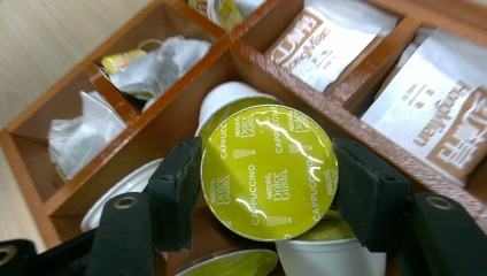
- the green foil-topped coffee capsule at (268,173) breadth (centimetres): 5
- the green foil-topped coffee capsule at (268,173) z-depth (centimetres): 8
